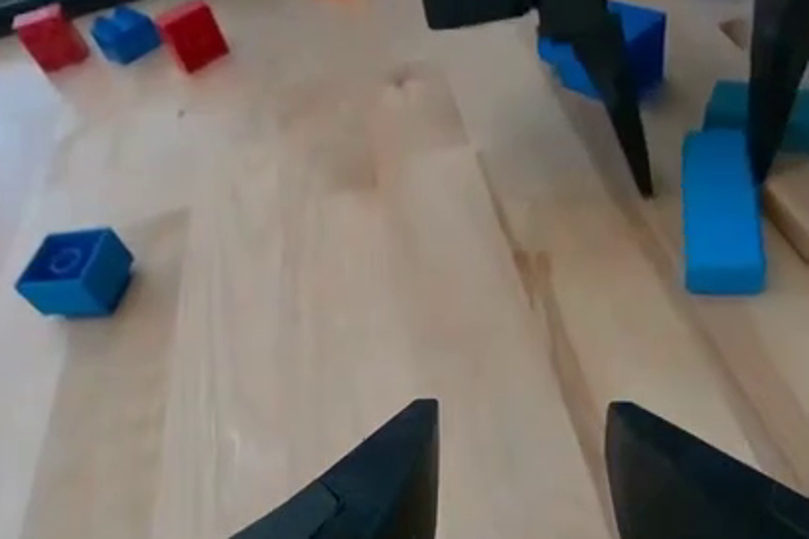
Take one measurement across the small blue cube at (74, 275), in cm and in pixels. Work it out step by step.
Physical size ≈ 3.8 cm
Edge pixels: (74, 231), (74, 316)
Size in the image = 316 − 231 = 85 px
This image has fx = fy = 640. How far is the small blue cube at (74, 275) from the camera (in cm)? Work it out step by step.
Distance from the camera = focal length × physical size / size in the image = 640 × 3.8 / 85 = 28.6 cm
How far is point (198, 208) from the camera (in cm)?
30.9
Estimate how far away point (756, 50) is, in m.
0.23
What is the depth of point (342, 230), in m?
0.28
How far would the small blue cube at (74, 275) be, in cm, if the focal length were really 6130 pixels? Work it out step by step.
Distance from the camera = focal length × physical size / size in the image = 6130 × 3.8 / 85 = 274.0 cm
